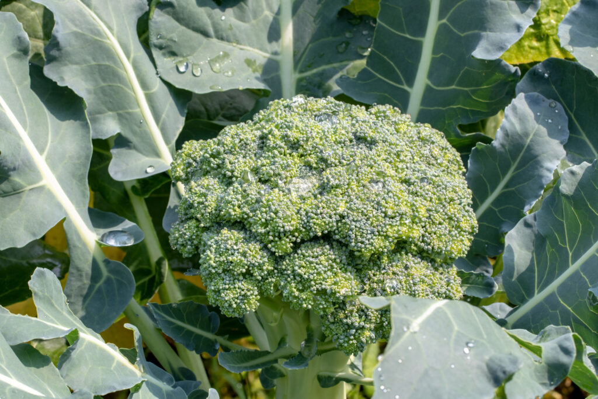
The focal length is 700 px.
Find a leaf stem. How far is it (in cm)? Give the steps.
Location: (169, 279)
Edge pixels: (129, 180), (205, 389)
Apparent size = sqrt((205 - 129)**2 + (389 - 180)**2) = 222 px
True size ~ 12.9 cm
Distance = focal length * true size / apparent size = 700 * 12.9 / 222 = 40.7 cm
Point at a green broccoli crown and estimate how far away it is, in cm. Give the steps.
Location: (326, 213)
Edge pixels: (180, 205), (474, 220)
Apparent size = sqrt((474 - 180)**2 + (220 - 205)**2) = 294 px
True size ~ 13.6 cm
Distance = focal length * true size / apparent size = 700 * 13.6 / 294 = 32.4 cm
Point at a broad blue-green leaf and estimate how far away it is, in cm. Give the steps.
Location: (515, 167)
Edge pixels: (474, 254), (546, 99)
Apparent size = sqrt((546 - 474)**2 + (254 - 99)**2) = 171 px
True size ~ 8.6 cm
Distance = focal length * true size / apparent size = 700 * 8.6 / 171 = 35.2 cm
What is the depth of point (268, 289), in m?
0.320
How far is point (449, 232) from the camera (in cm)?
33.0
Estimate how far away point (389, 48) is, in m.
0.386
